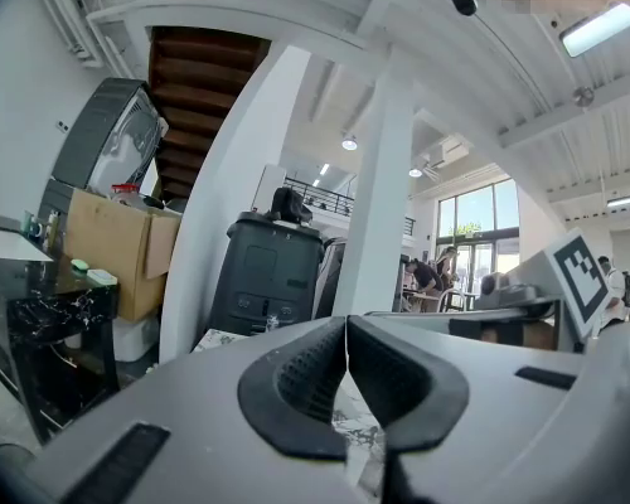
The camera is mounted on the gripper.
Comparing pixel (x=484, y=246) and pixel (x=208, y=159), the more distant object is pixel (x=484, y=246).
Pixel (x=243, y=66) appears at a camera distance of 1.21 m.
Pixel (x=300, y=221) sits 1.15 m from the camera.
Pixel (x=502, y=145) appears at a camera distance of 1.23 m.
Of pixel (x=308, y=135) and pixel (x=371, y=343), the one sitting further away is pixel (x=308, y=135).
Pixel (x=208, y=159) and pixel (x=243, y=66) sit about 1.22 m from each other.
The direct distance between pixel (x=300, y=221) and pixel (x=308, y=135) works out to 5.35 m.
